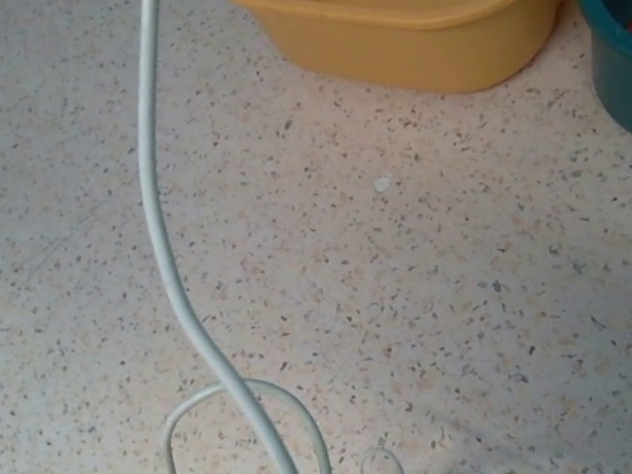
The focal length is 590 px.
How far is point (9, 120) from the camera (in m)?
0.372
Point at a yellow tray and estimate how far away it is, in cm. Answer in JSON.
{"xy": [445, 18], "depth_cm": 20.7}
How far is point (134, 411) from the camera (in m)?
0.278
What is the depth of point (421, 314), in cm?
24.7
